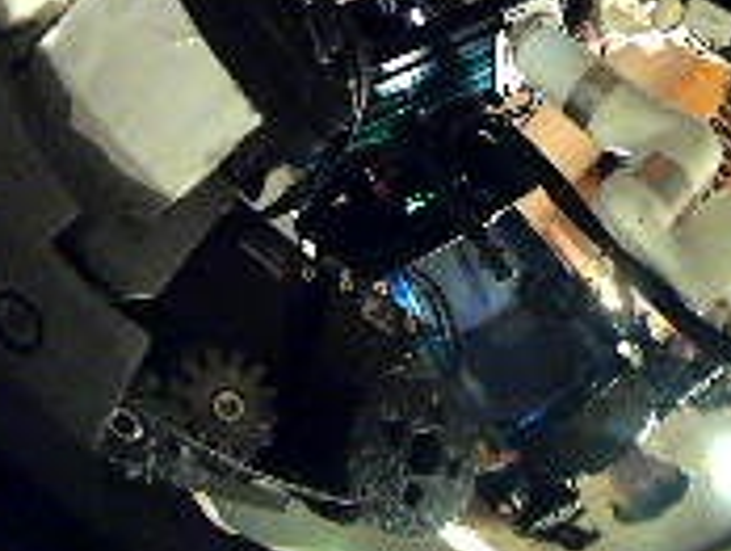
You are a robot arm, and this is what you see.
What's the depth of pixel (539, 136) in this frame (inches)? Leave out the unit.
89.9

Using depth, how far is pixel (464, 23) from pixel (447, 52) (inches)? Leave out the unit.
1.8

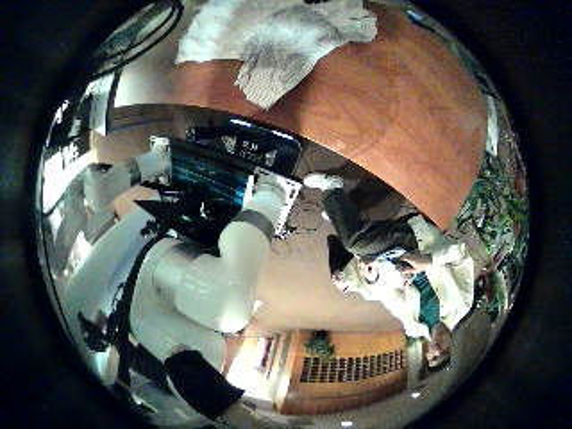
What's the depth of pixel (376, 310) in this frame (inches)? Leave out the unit.
82.2

Using depth, how far is pixel (372, 279) from pixel (376, 310) (inches)? Leave out the unit.
111.1

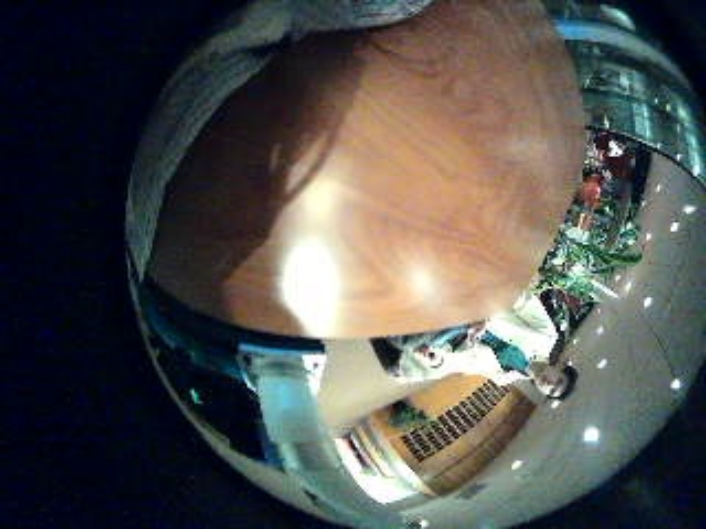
What's the depth of pixel (565, 184) in this frame (inches)? Leave out the unit.
11.8

Using depth, how far is pixel (521, 267) from pixel (550, 195) (inches)? Leave out the unit.
6.2

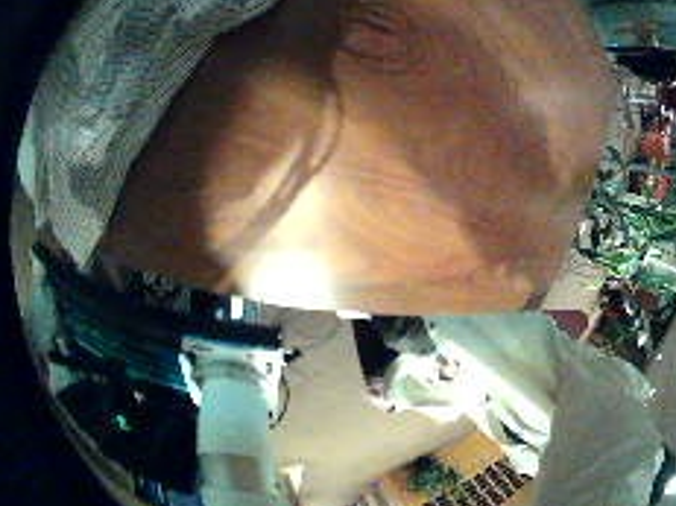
What's the depth of pixel (545, 144) in this frame (inches)? Leave out the unit.
6.7

Using depth, how far is pixel (223, 185) from pixel (457, 97) (inches)? Leave out the unit.
7.9

